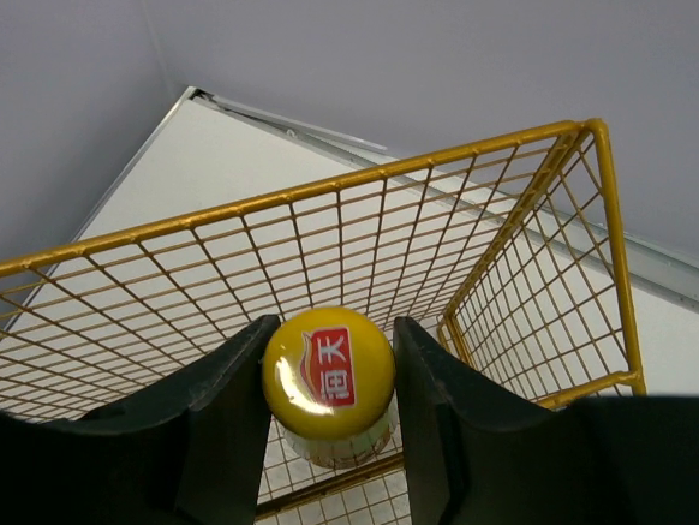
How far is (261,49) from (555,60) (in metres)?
0.23

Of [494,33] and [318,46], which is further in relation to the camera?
[318,46]

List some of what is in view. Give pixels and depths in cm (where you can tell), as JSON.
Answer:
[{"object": "gold wire basket", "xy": [599, 251]}, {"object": "yellow-capped bottle", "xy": [329, 370], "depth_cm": 11.8}]

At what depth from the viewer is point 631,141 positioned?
0.31 metres

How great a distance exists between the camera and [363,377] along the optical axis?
4.62 inches

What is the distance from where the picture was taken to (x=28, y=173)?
0.36m

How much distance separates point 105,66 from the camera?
1.284 ft

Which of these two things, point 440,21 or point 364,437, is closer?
point 364,437

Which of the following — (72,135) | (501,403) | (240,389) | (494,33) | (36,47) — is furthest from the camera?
(72,135)

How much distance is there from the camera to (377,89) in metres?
0.38

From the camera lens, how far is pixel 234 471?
100 millimetres

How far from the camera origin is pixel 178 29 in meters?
0.41

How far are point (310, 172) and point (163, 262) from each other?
14.2 cm

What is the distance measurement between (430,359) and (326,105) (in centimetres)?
34.6

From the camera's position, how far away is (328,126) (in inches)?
17.04

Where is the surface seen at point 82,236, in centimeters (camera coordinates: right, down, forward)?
(-22.0, -2.2, 38.6)

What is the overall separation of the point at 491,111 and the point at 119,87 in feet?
1.04

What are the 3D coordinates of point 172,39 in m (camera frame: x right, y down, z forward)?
(-0.158, -0.199, 0.420)
